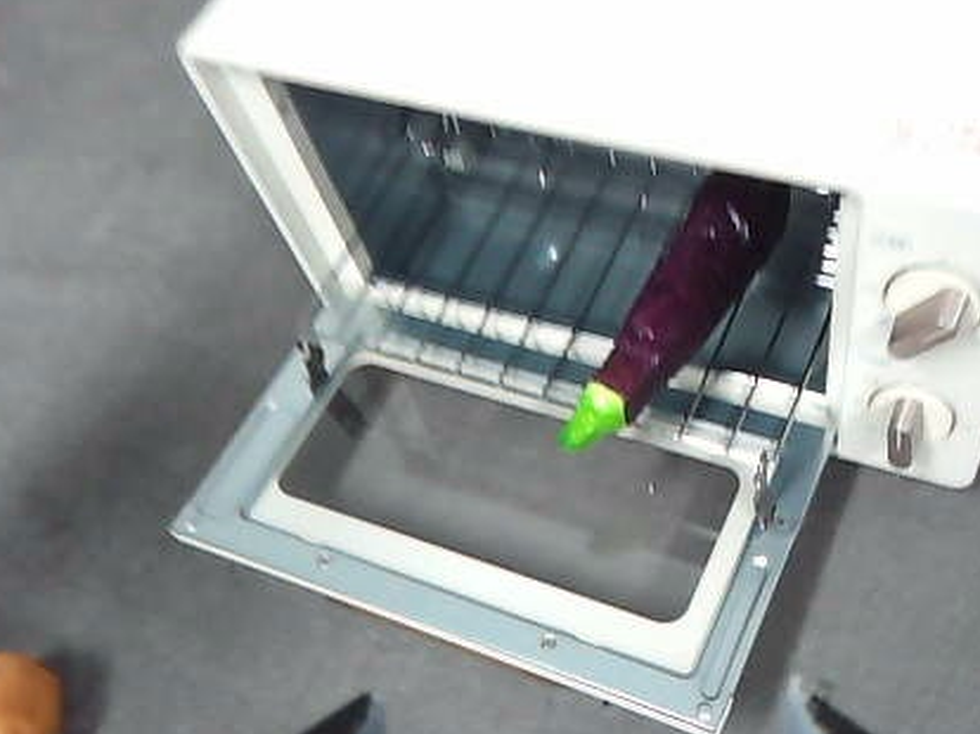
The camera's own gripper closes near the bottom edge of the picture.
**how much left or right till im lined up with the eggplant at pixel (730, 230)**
Right 6.1 cm.

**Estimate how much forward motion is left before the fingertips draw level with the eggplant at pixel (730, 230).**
36.8 cm.

